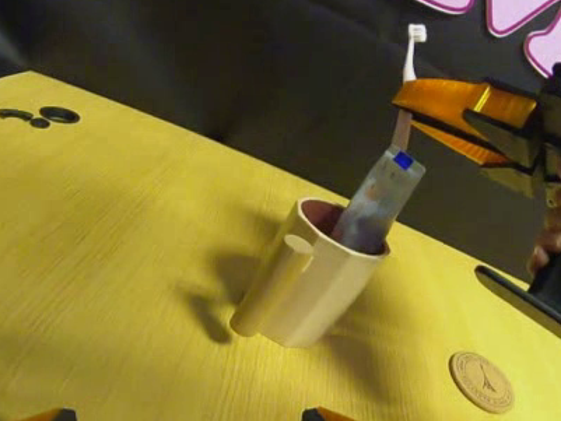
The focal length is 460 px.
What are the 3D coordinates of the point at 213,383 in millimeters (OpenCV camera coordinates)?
(-38, 120, 252)

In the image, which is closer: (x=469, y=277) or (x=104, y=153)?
(x=104, y=153)

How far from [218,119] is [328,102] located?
0.15 meters

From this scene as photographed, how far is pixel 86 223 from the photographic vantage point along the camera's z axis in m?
0.34

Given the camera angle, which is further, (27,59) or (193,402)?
(27,59)

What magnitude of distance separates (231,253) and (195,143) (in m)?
0.26

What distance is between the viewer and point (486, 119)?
0.23 metres

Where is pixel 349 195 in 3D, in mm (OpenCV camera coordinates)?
(103, -26, 660)

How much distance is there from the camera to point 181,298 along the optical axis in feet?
1.02

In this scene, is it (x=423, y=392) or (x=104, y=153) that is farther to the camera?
(x=104, y=153)

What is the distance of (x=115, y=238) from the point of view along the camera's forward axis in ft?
1.10

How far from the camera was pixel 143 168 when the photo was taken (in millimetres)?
466

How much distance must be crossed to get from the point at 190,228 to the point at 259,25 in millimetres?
302

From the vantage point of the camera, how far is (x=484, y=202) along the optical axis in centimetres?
63.3

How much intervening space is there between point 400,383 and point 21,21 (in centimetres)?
67.6

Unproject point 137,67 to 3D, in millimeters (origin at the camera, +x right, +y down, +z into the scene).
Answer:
(-189, -225, 564)

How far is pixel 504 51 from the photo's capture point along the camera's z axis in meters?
0.49

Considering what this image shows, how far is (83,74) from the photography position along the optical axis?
1.888 ft

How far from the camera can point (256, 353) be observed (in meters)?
0.29

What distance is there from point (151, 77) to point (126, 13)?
0.11 meters

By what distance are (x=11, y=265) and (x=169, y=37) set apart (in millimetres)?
406

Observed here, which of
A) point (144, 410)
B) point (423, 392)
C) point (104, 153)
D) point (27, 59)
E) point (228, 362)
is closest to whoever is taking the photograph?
point (144, 410)

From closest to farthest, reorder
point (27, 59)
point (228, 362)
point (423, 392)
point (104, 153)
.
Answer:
1. point (228, 362)
2. point (423, 392)
3. point (104, 153)
4. point (27, 59)
